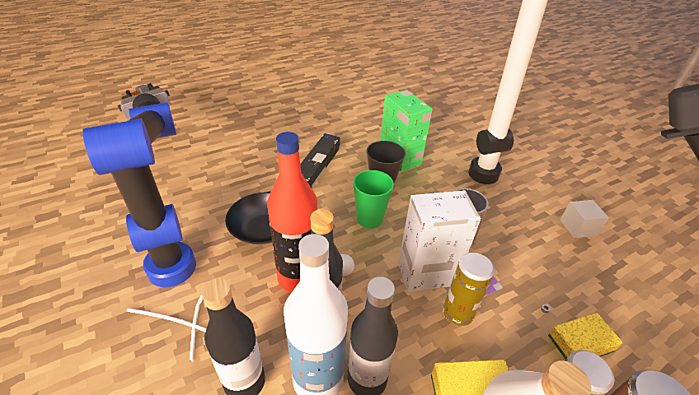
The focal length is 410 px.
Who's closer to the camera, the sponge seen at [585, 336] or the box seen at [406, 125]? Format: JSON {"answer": "sponge"}
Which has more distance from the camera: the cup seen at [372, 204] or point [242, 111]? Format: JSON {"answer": "point [242, 111]"}
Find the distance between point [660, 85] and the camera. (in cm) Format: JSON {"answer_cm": 138.1}
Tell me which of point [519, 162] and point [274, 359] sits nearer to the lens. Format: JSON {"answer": "point [274, 359]"}
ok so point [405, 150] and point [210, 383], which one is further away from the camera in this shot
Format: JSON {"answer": "point [405, 150]"}
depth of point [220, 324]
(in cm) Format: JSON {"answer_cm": 46.5}
